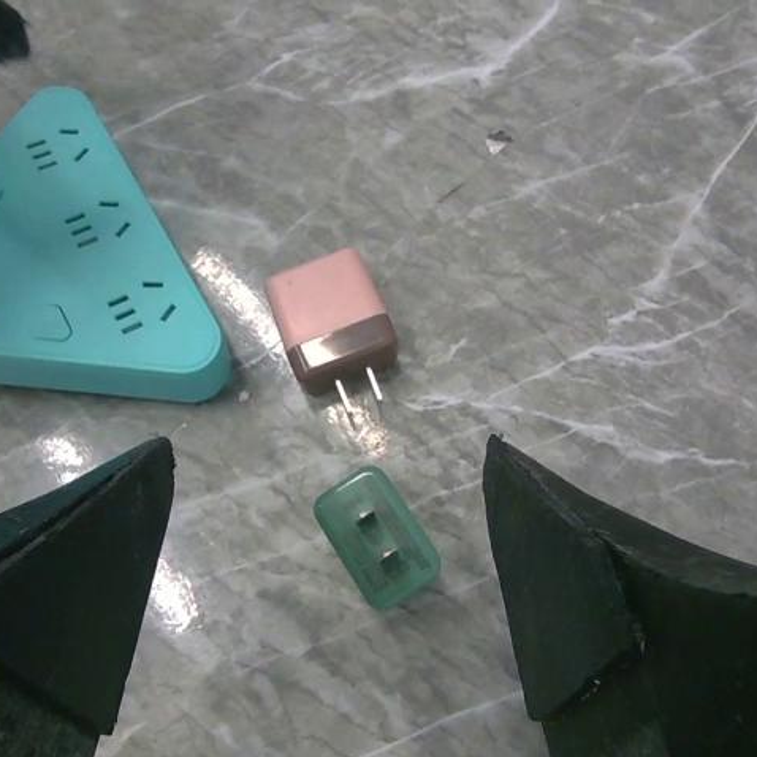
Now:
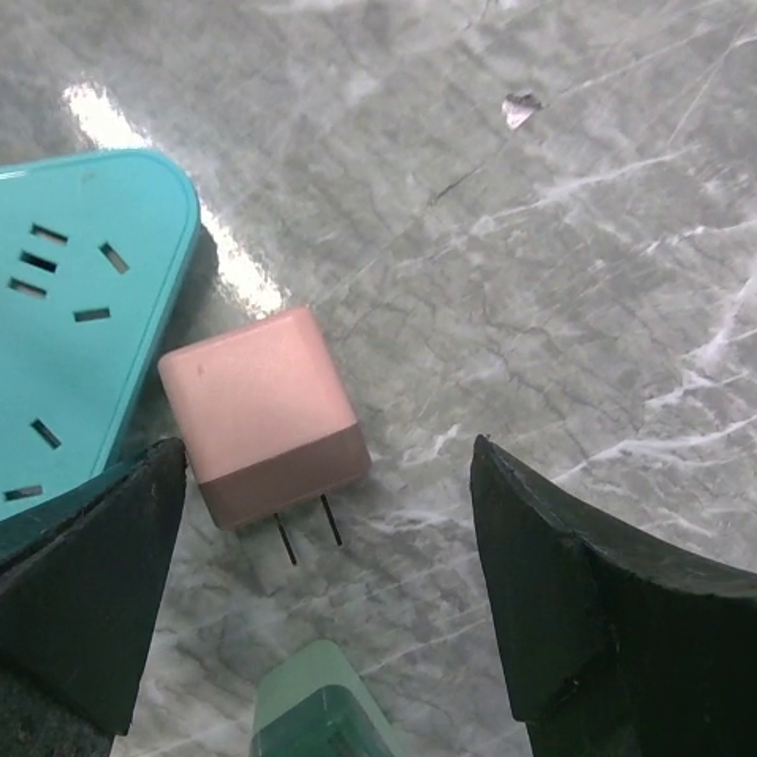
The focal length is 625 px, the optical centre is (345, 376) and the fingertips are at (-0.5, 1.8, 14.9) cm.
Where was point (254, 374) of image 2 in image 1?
[322, 285]
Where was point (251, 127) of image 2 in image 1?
[324, 167]
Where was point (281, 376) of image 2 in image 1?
[339, 285]
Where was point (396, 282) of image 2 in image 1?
[419, 249]
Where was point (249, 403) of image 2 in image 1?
[319, 303]
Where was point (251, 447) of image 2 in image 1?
[319, 329]
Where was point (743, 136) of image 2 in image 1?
[662, 145]
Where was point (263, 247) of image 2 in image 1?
[331, 234]
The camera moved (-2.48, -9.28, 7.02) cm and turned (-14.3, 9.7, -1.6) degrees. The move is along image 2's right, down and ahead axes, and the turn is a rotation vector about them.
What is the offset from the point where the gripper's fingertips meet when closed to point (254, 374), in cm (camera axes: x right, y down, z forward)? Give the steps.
Match in image 1: (322, 285)
Lens distortion: small
With the camera's turn undone = (322, 285) rotated by (14.3, -9.7, 1.6) degrees = (213, 109)
Shift in y = 109 - 374 = -265 px
Pixels from centre = 109 - 376 = -267 px
Depth = (focal length × move down - pixels from centre × move ahead) / shift = (625 × (-9.28) - (-267) × 7.02) / (-265) = (-5800 - (-1874.34)) / (-265) = -3925.66 / (-265) = 14.8 cm
Right of the camera = (x - centre x) × depth / focal length = (254 - 345) × 14.8 / 625 = -2.2 cm
Down from the camera = (y - centre y) × depth / focal length = (374 - 376) × 14.8 / 625 = 0.0 cm
Offset = (right, down, depth) - fingertips = (-2.2, 0.0, 14.8) - (-0.5, 1.8, 14.9) = (-1.7, -1.8, -0.1) cm
Would closing now pinch that exact spot? maybe
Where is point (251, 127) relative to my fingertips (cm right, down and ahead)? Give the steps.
Match in image 1: (324, 167)
Lens distortion: small
With the camera's turn undone = (324, 167) rotated by (14.3, -9.7, 1.6) degrees = (215, -36)
Shift in y = -36 - 127 = -163 px
Pixels from centre = -36 - 376 = -412 px
Depth = (focal length × move down - pixels from centre × move ahead) / shift = (625 × (-9.28) - (-412) × 7.02) / (-163) = (-5800 - (-2892.24)) / (-163) = -2907.76 / (-163) = 17.8 cm
Right of the camera = (x - centre x) × depth / focal length = (251 - 345) × 17.8 / 625 = -2.7 cm
Down from the camera = (y - centre y) × depth / focal length = (127 - 376) × 17.8 / 625 = -7.1 cm
Offset = (right, down, depth) - fingertips = (-2.7, -7.1, 17.8) - (-0.5, 1.8, 14.9) = (-2.2, -8.9, 2.9) cm
Would closing now pinch that exact spot? no
